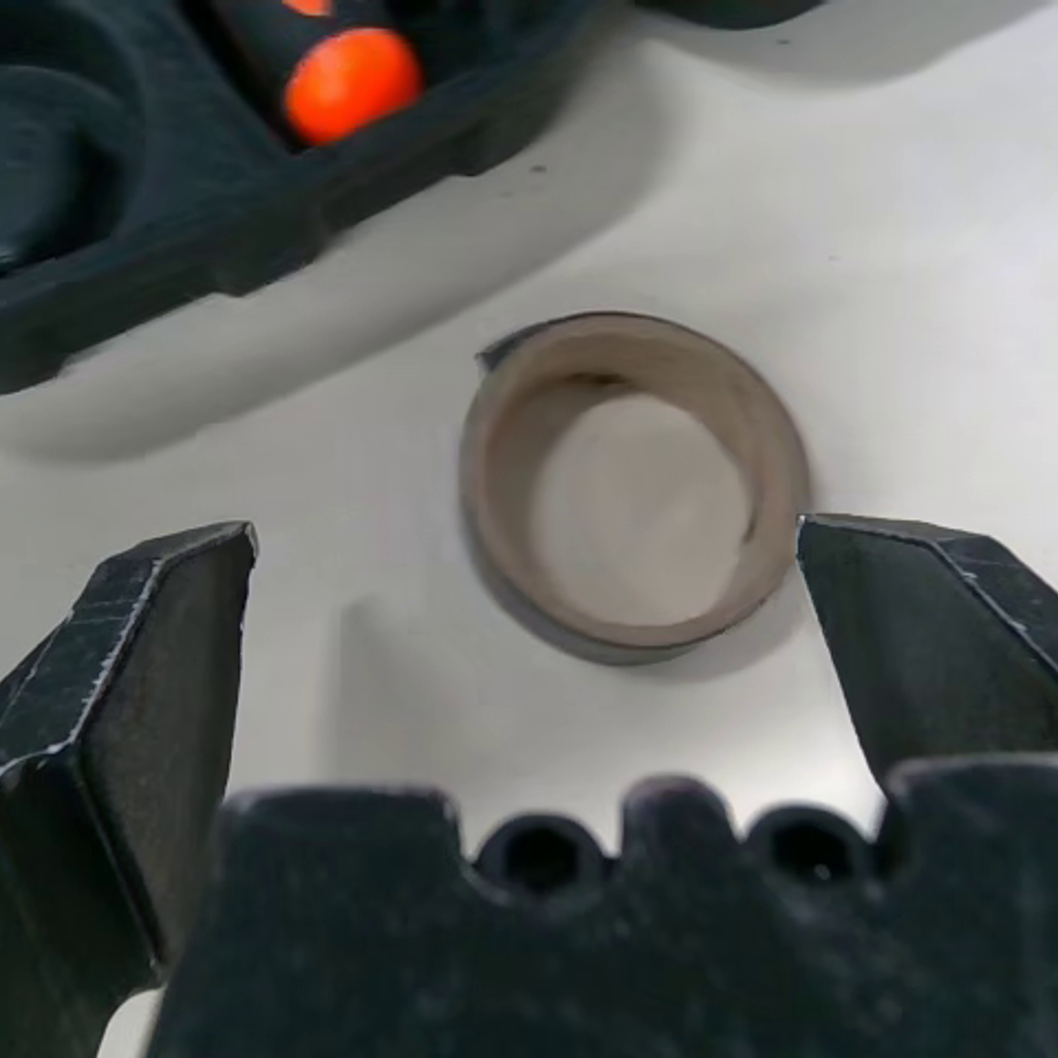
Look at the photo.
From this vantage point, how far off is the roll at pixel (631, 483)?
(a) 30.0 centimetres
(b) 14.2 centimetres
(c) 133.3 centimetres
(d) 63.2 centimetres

b

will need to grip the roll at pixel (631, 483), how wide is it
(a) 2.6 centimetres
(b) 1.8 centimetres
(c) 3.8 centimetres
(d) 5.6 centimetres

d

